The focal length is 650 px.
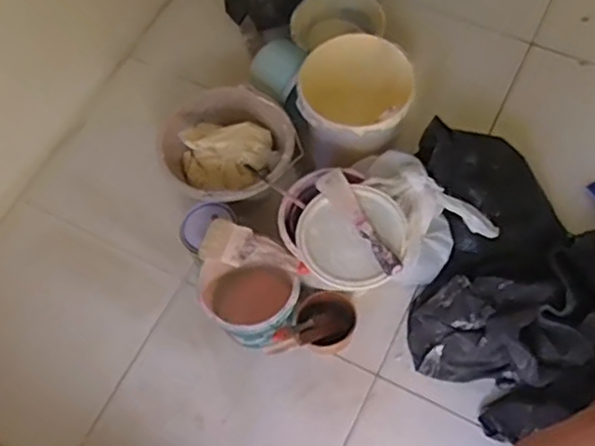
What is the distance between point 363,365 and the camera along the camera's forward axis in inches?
46.64

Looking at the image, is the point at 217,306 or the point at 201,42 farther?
the point at 201,42

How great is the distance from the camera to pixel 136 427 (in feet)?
3.602

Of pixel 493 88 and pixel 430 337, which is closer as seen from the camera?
pixel 430 337

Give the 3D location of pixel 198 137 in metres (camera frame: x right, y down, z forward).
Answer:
(-0.167, -0.145, 1.110)

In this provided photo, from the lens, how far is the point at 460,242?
1121mm

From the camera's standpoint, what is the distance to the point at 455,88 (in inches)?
52.08

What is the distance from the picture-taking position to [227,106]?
124.2 cm

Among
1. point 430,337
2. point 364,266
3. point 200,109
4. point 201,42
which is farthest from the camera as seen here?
point 201,42

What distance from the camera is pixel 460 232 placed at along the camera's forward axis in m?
1.115

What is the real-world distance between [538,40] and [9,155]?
44.20 inches

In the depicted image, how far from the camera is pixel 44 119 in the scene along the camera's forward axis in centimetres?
135.9

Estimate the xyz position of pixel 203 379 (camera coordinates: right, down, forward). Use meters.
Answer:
(-0.164, 0.273, 1.138)

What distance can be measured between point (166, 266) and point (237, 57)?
525 mm

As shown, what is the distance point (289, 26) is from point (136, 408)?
2.708 ft

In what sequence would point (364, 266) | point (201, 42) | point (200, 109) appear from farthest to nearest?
point (201, 42)
point (200, 109)
point (364, 266)

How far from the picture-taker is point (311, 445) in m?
1.145

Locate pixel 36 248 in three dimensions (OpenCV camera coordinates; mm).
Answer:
(-480, 47, 1206)

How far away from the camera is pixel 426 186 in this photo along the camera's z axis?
1.080 m

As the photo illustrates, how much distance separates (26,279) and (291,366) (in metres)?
0.502

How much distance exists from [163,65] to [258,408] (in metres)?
0.774

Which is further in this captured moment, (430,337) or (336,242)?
(430,337)

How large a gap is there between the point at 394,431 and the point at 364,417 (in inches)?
2.35
